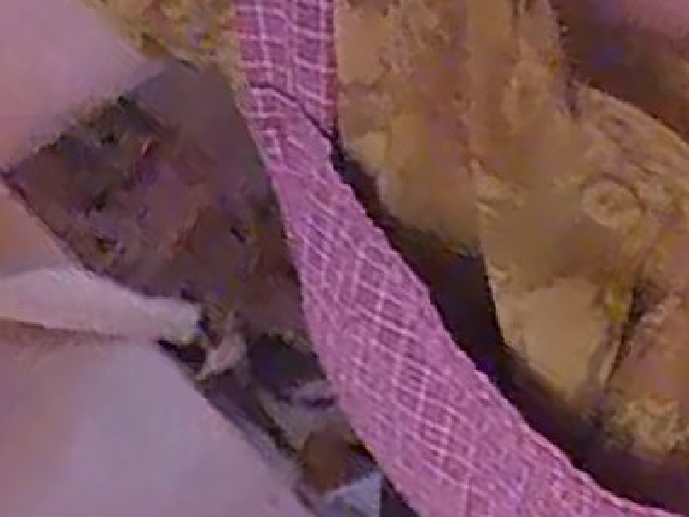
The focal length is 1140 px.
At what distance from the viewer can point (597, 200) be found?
23.4 cm

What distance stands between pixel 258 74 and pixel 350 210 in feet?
0.161

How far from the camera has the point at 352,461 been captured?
66.0cm

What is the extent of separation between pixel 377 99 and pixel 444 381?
7.2 cm

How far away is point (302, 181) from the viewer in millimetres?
316

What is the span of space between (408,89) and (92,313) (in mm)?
522

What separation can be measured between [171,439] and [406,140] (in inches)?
18.32

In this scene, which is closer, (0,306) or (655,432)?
(655,432)

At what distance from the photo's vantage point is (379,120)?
0.278 metres

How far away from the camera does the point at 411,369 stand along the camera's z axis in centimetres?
29.6

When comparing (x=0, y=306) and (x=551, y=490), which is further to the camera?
(x=0, y=306)

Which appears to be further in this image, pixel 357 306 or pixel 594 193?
pixel 357 306

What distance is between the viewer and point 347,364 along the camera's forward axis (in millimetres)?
324

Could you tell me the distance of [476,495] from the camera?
0.302m

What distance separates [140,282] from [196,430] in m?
0.125

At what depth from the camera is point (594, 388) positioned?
242 mm

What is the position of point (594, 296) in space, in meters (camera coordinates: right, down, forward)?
(0.052, 0.008, 0.242)

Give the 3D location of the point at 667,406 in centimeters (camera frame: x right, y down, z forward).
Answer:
(6.4, 2.9, 22.9)

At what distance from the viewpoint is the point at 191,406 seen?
2.351 ft

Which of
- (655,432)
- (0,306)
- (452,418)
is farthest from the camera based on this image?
(0,306)

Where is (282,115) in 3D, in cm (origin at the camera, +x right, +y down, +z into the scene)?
(-1.7, -3.9, 30.7)

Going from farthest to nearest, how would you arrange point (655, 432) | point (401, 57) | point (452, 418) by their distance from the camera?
point (452, 418), point (401, 57), point (655, 432)

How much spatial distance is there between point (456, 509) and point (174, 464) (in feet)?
1.292
